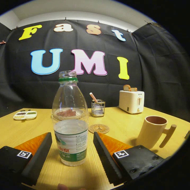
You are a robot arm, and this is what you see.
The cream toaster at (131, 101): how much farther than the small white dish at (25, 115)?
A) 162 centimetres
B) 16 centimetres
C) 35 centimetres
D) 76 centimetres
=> B) 16 centimetres
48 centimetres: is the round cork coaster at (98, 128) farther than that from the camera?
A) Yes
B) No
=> B) No
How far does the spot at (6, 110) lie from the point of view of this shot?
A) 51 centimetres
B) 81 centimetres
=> A) 51 centimetres
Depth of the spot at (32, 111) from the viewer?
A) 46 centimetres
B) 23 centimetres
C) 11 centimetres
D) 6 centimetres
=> A) 46 centimetres
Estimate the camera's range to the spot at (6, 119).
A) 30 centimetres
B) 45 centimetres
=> A) 30 centimetres
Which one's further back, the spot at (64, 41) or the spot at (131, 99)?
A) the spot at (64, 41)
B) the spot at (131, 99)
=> A) the spot at (64, 41)
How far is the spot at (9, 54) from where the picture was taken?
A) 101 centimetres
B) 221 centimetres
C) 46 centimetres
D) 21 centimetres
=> C) 46 centimetres
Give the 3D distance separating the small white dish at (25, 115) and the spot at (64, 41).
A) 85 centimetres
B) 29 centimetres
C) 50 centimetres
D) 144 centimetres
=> A) 85 centimetres
